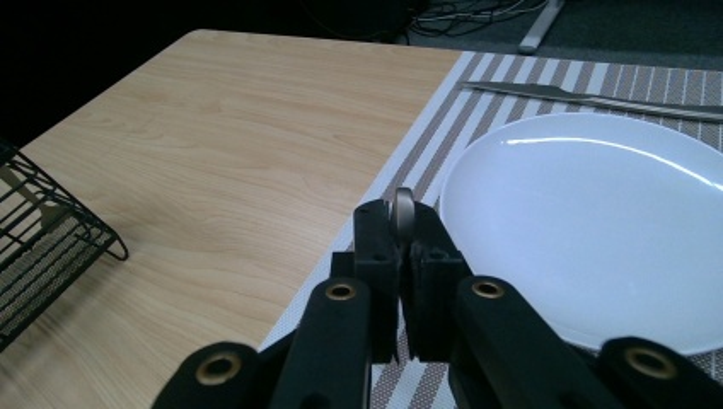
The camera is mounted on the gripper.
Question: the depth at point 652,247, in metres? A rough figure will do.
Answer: 0.24 m from the camera.

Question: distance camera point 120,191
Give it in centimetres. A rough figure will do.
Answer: Estimated at 39 cm.

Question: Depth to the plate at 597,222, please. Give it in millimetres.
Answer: Roughly 257 mm from the viewpoint.

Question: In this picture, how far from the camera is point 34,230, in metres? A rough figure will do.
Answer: I'd say 0.38 m.

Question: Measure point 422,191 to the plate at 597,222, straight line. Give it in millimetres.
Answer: ~128 mm

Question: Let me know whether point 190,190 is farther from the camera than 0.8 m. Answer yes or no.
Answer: no

